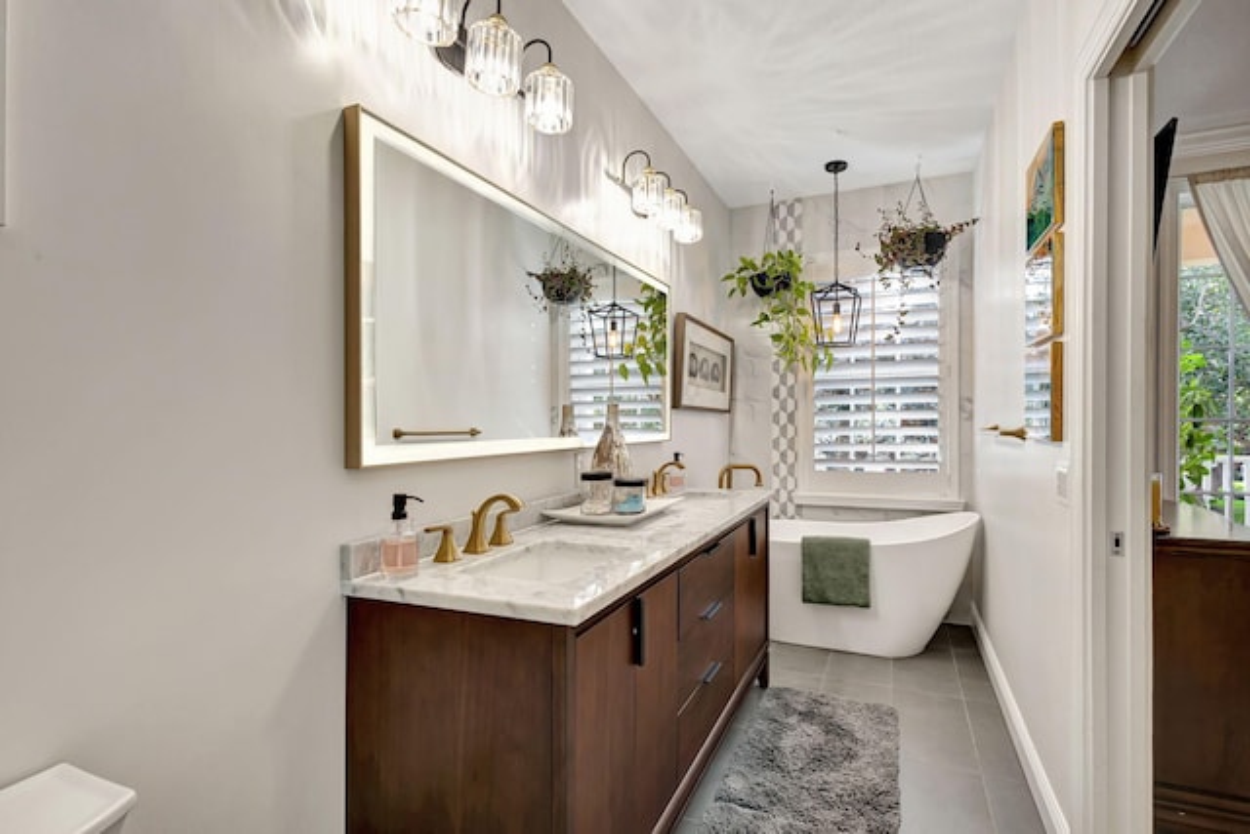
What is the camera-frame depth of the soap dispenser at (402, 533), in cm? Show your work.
Edges: (405, 493), (398, 575)
Real size across the line of sight ≈ 18.7 cm
Size in pixels = sqrt((405 - 398)^2 + (575 - 493)^2) = 82 px
Focal length ≈ 630 px
Distance = focal length * real size / size in pixels = 630 * 18.7 / 82 = 143.7 cm
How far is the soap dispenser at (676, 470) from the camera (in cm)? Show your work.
Edges: (675, 451), (675, 493)
Real size across the line of sight ≈ 20.3 cm
Size in pixels = 493 - 451 = 42 px
Distance = focal length * real size / size in pixels = 630 * 20.3 / 42 = 304.5 cm
